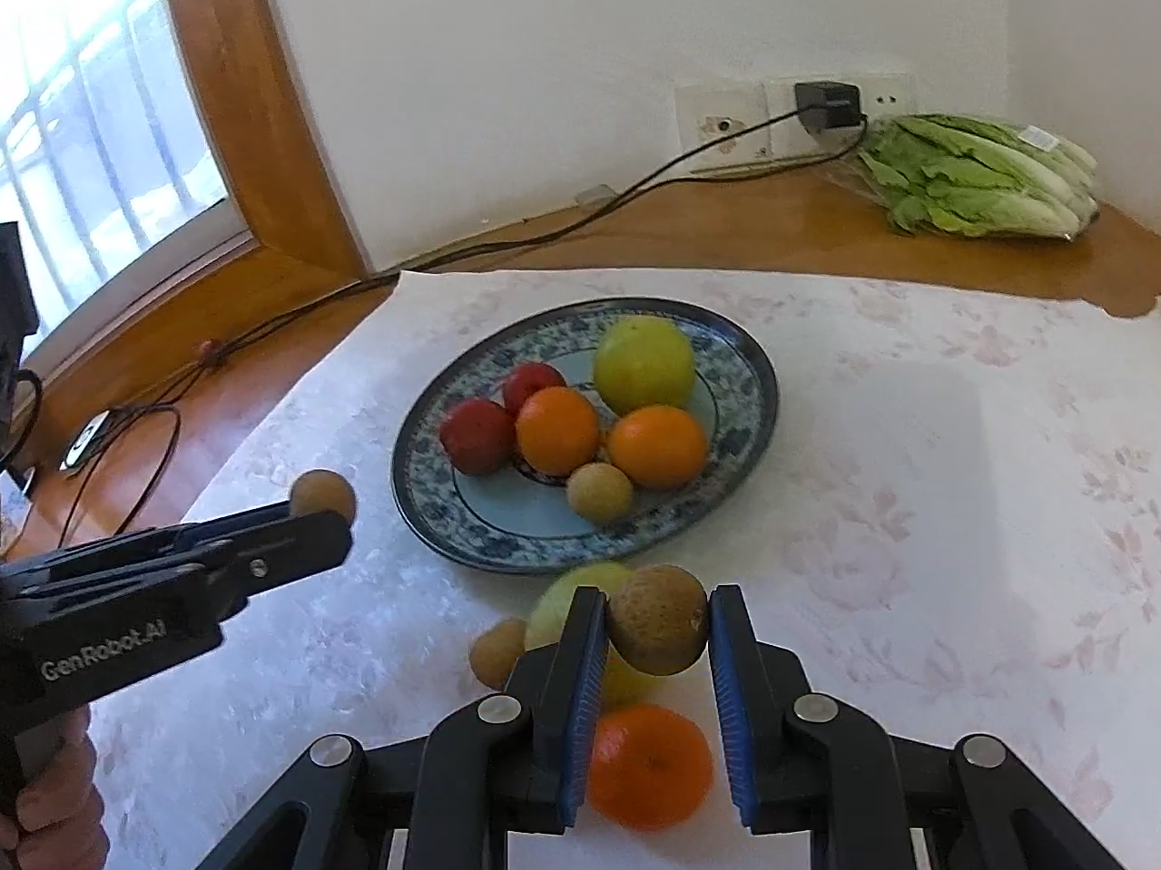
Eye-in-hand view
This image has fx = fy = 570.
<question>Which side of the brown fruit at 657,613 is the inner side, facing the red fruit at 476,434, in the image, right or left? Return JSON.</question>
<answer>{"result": "left"}</answer>
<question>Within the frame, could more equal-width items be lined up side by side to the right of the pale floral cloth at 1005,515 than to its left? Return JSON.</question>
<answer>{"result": "no"}</answer>
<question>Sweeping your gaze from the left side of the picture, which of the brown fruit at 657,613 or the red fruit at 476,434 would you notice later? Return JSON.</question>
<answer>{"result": "the brown fruit"}</answer>
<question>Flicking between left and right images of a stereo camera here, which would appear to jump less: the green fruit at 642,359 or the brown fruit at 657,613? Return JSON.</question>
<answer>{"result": "the green fruit"}</answer>
